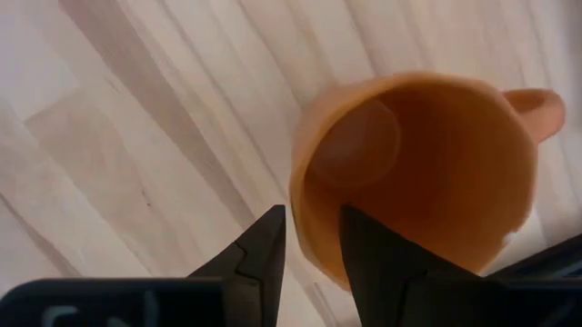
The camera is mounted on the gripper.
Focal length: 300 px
what sideways move puts the gripper in line with the orange mug at pixel (427, 163)?
Should be 2.6 in right.
Along the gripper's forward direction, how far do the fingertips have left to the orange mug at pixel (427, 163)?
About 2.2 in.
